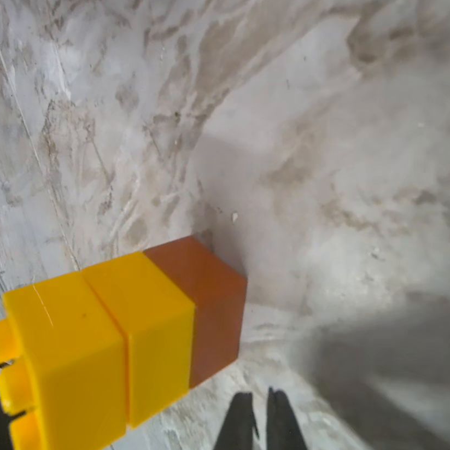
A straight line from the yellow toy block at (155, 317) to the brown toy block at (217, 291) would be 2.0 centimeters long.
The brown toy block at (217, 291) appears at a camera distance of 11.0 centimeters.
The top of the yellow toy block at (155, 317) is 3.6 centimeters above the tabletop.
